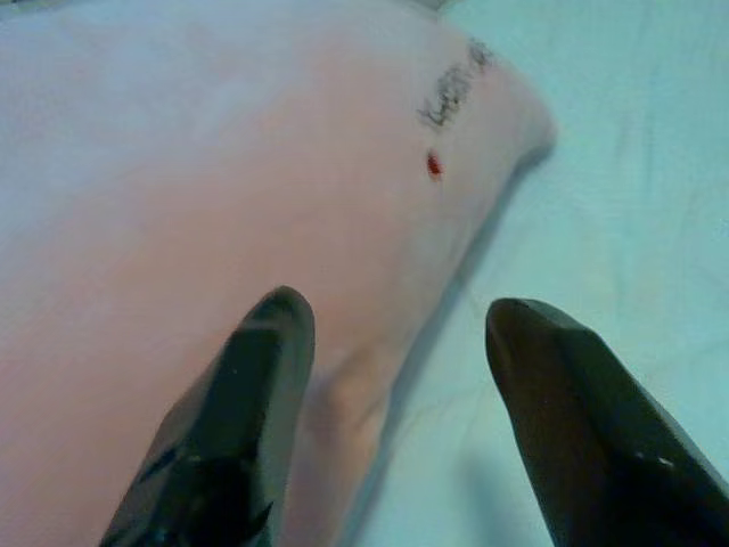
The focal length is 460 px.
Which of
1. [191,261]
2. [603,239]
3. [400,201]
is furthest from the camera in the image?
[603,239]

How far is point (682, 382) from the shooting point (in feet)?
0.650

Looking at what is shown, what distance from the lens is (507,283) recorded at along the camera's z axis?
25.2cm

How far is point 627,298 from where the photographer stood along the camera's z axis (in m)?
0.233

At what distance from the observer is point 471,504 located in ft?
0.582

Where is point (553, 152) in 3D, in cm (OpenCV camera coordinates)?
(13.6, -8.5, 33.4)

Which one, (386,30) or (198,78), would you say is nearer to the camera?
(198,78)

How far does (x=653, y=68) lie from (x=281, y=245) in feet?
1.367

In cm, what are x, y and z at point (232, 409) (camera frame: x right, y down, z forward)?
(-1.8, 1.9, 6.2)

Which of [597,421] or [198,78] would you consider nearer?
[597,421]

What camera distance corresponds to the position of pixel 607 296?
236 mm

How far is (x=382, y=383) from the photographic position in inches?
6.15

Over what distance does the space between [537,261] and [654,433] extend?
0.210 metres

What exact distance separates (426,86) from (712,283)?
173mm

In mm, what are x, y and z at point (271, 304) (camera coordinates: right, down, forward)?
(-18, 7, 90)

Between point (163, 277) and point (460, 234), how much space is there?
4.88 inches

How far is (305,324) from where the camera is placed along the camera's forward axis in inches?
3.89

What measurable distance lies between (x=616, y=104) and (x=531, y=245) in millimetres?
186

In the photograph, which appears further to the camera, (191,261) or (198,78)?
(198,78)

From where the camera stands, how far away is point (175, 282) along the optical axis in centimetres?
12.7

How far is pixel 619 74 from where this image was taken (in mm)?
407

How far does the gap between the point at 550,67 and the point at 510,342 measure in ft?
1.403

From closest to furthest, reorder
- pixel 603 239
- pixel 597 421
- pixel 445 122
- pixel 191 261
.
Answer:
pixel 597 421 → pixel 191 261 → pixel 445 122 → pixel 603 239
